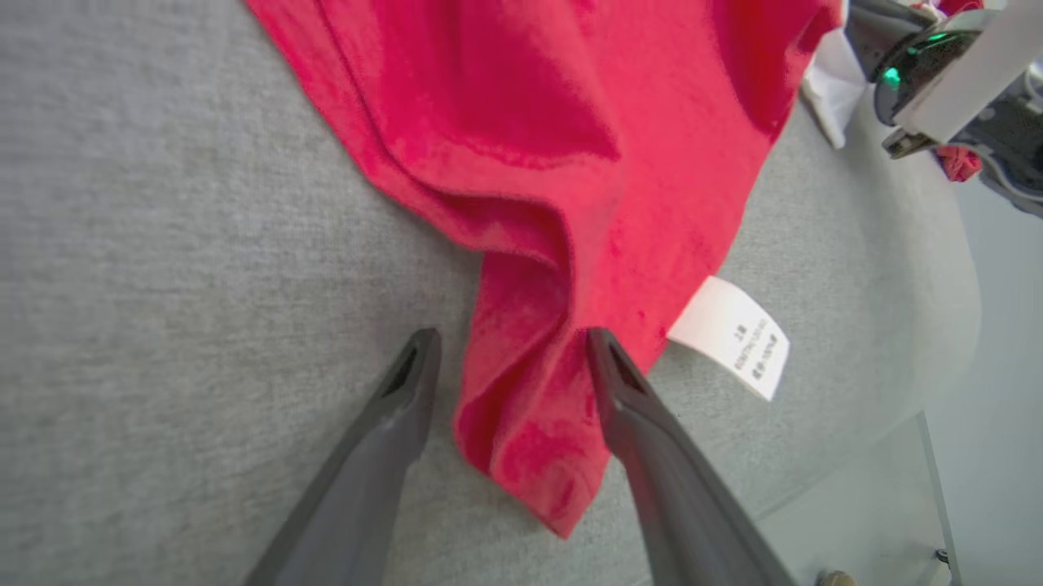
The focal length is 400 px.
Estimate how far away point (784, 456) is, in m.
0.165
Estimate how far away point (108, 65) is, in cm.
6.2
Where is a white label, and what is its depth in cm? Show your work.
Location: (729, 338)
Edge pixels: (689, 303), (785, 365)
Size in the image = √((785 − 689)² + (365 − 303)²) = 114 px
Actual size ≈ 3.2 cm
Depth = focal length × actual size / size in the image = 400 × 3.2 / 114 = 11.2 cm
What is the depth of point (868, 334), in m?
0.209
